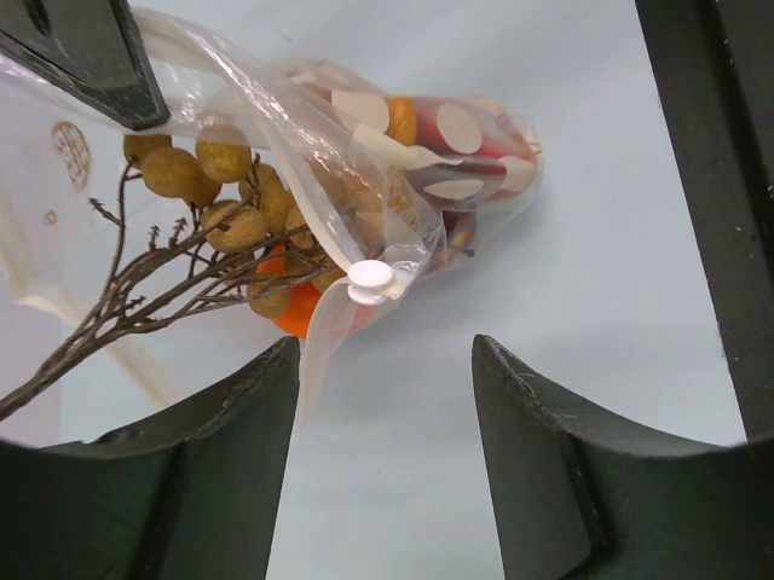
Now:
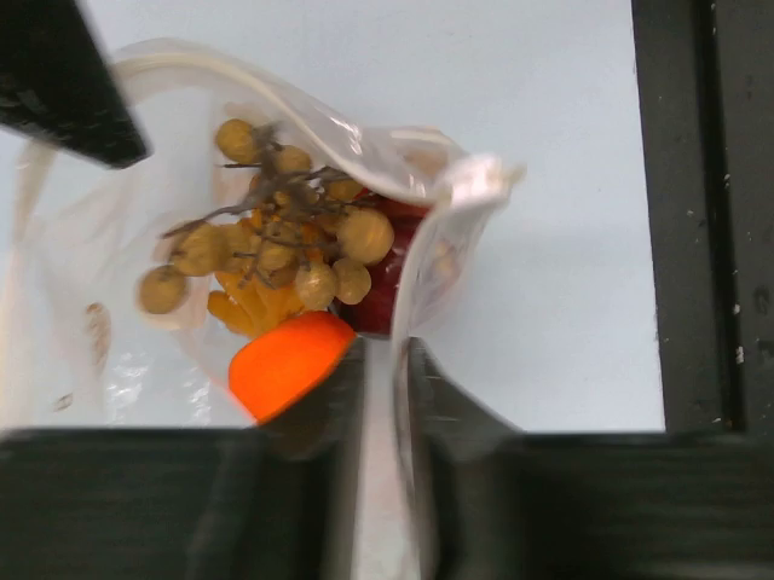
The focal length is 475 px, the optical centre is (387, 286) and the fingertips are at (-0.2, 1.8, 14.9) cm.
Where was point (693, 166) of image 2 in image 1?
[734, 184]
